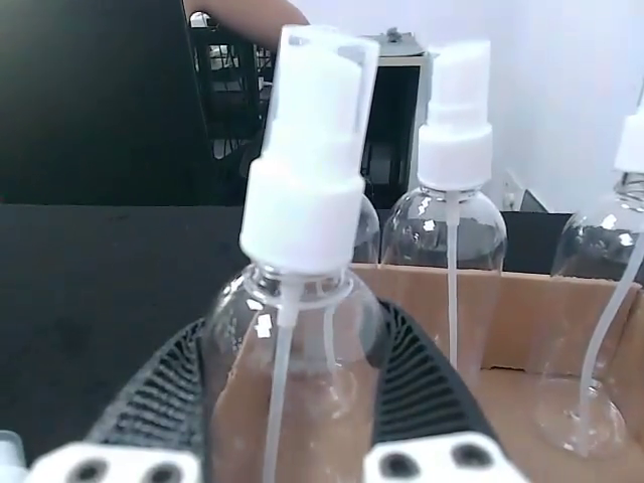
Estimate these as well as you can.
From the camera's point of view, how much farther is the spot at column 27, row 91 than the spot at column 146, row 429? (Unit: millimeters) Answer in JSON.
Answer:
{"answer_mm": 449}
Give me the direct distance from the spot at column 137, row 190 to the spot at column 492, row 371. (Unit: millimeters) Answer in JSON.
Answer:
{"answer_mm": 527}
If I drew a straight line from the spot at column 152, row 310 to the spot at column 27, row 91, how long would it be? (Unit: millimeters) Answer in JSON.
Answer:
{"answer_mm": 445}
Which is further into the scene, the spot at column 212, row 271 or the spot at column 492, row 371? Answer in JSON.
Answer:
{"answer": "spot at column 212, row 271"}
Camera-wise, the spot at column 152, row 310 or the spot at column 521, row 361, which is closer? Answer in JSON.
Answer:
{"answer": "spot at column 521, row 361"}
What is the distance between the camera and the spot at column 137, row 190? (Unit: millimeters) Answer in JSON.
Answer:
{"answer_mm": 605}
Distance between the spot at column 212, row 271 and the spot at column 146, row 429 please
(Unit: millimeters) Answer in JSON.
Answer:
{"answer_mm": 173}
